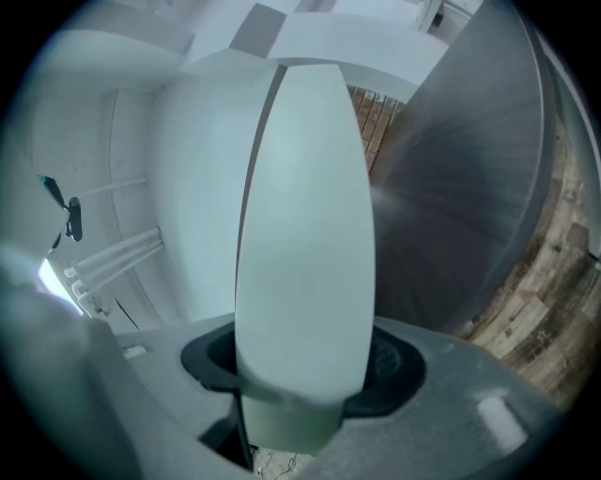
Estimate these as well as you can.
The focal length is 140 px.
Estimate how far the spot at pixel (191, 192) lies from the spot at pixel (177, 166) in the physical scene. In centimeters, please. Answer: I'd say 33.4 cm.
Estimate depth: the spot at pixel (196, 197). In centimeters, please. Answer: That's 105.1 cm.
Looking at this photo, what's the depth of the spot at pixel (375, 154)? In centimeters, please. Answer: 64.1 cm from the camera.
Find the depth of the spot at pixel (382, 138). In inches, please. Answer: Approximately 23.3 in.
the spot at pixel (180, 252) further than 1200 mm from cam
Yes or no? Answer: Yes.
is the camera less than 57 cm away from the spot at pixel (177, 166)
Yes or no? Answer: No.
